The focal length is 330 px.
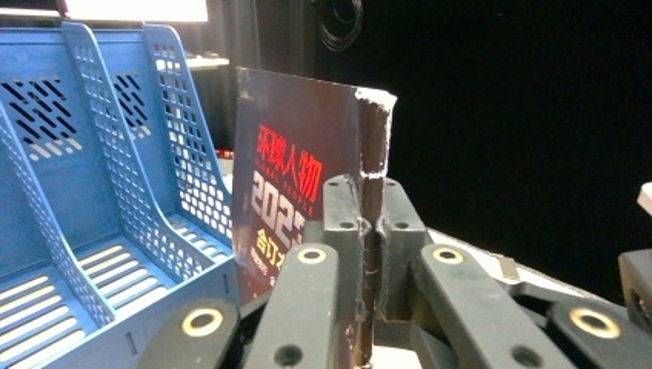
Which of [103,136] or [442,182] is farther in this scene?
[442,182]

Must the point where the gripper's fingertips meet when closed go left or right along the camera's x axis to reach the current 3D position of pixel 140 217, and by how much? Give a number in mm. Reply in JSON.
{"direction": "left", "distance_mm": 230}

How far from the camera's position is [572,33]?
3.077 ft

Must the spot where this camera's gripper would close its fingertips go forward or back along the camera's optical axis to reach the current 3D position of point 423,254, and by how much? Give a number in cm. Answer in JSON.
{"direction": "back", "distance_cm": 4.0}

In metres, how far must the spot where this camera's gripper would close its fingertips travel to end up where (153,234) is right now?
0.346

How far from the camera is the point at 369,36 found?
1.388 metres

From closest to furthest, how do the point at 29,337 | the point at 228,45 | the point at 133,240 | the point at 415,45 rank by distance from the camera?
the point at 29,337
the point at 133,240
the point at 415,45
the point at 228,45

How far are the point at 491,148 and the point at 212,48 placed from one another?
1.793m

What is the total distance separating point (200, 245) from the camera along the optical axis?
46.0cm

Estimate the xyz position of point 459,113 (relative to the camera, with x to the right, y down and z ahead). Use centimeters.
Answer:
(49.2, -26.7, 123.6)

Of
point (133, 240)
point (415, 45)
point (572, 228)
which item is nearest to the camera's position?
point (133, 240)

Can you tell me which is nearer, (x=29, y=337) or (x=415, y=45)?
(x=29, y=337)

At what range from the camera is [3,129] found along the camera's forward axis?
289 mm

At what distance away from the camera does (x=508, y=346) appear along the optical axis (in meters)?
0.049

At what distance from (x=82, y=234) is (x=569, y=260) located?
137.2 centimetres

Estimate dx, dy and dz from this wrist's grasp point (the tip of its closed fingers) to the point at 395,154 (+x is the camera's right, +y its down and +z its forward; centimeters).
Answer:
(29.6, -14.2, 135.8)

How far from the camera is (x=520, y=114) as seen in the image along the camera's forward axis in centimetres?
109.9

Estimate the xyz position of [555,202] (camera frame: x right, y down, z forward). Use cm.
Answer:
(76.9, 5.8, 111.1)

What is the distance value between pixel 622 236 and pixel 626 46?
0.555 m

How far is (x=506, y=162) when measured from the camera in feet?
3.860

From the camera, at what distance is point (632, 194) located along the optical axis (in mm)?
975

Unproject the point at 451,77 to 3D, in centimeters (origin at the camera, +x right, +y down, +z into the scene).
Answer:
(45.5, -39.2, 121.4)

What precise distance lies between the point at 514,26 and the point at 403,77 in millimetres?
420

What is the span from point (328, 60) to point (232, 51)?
97.9 centimetres

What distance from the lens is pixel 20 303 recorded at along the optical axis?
35.7 cm

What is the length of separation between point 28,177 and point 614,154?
1.299 metres
